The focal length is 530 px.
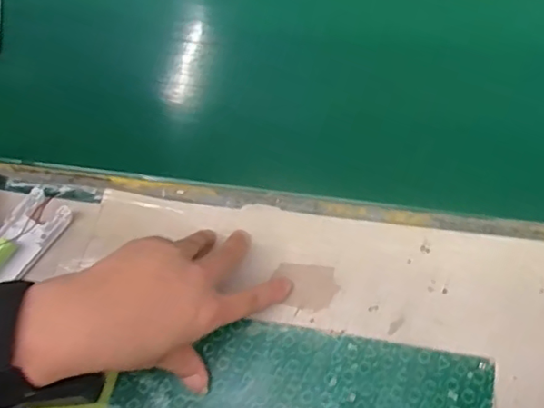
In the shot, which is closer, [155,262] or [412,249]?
[155,262]

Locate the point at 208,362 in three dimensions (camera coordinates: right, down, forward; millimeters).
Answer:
(-39, 105, 384)

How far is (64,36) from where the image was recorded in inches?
26.10

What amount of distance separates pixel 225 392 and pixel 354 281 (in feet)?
0.373

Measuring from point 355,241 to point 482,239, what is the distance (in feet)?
0.317

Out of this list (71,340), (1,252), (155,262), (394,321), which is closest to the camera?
(71,340)

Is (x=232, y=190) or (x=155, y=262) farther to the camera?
(x=232, y=190)

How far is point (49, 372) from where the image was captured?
0.290m

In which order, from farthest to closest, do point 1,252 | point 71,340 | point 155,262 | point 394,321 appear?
point 1,252, point 394,321, point 155,262, point 71,340

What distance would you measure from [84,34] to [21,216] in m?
0.342

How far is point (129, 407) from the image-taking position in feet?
1.257

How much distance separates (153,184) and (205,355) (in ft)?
0.484

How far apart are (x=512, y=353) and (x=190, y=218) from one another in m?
0.255

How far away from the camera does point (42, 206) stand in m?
0.441

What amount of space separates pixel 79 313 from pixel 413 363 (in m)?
0.211

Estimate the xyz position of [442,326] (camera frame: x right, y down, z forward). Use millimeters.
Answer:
(121, 85, 367)

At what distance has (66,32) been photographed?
666mm

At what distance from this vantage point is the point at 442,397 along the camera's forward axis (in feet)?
1.150

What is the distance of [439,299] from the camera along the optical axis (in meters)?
0.375

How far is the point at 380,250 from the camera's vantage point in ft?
1.301

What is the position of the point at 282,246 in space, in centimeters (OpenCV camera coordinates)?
(1.1, 3.1, 41.0)

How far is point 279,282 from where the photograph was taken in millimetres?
389

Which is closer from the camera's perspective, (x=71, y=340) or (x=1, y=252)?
(x=71, y=340)
